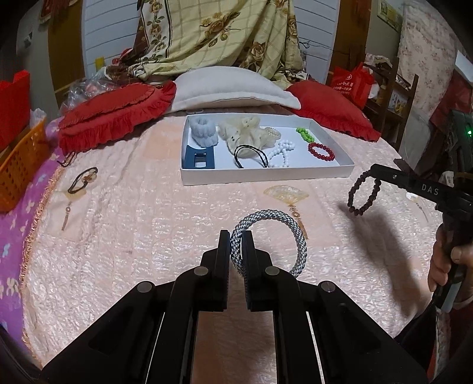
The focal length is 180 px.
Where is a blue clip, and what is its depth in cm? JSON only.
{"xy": [194, 156], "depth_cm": 29.5}
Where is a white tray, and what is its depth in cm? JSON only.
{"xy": [337, 167], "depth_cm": 30.4}
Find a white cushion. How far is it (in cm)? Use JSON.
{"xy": [209, 87], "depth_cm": 44.1}
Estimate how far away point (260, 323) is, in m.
0.153
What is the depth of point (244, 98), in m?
0.452
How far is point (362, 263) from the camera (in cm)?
20.1
